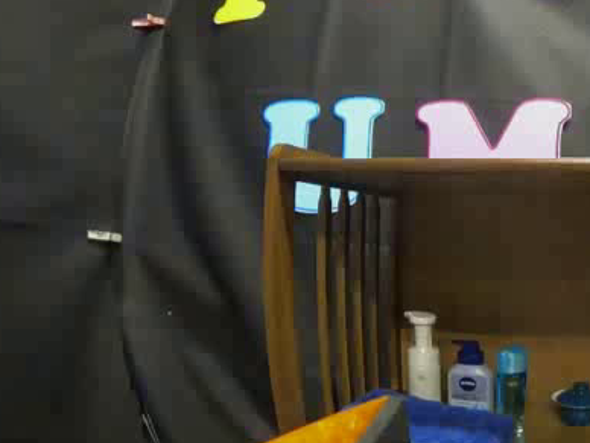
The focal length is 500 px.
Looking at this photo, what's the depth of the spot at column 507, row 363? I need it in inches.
Around 22.0 in.
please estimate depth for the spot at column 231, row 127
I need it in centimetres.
Around 132.1 cm.
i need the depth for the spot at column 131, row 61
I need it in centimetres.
Around 138.0 cm.
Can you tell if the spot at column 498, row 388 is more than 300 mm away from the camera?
Yes.
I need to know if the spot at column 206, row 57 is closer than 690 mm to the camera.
No.
